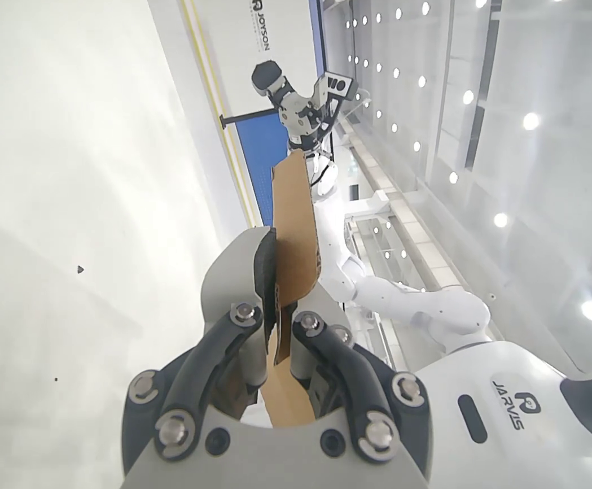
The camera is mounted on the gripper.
Operator: Given 230cm, is pixel [454, 213] nearer the camera than that? Return a boolean.
Robot: False
Operator: Please tell me the depth of pixel [78, 386] as seen from the camera. In cm, please.
Robot: Roughly 22.8cm from the viewpoint.
Operator: How far back is pixel [509, 94] relative to pixel [71, 178], as seen by the camera, in cm?
Robot: Approximately 375.2cm.
Operator: Need to know if pixel [34, 281] is further from the camera than pixel [54, 67]. Return a boolean.
Robot: False
Operator: Give me the depth of pixel [52, 88]. In cm, please.
Robot: Maybe 23.9cm.
Operator: What's the length of the vector from pixel [34, 281] to pixel [509, 94], in cm?
Robot: Close to 555.5cm.
